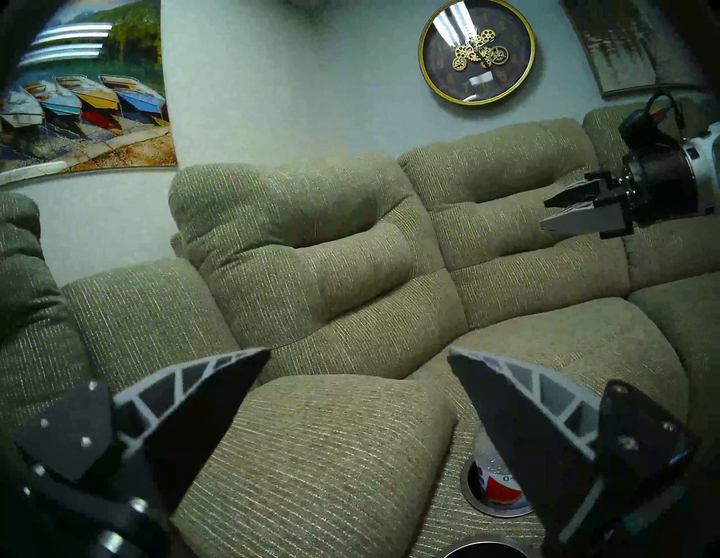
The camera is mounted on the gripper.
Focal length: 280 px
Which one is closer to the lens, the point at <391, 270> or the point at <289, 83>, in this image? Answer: The point at <391, 270>
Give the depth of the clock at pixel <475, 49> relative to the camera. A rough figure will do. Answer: 117 centimetres
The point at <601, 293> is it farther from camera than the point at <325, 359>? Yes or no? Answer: Yes
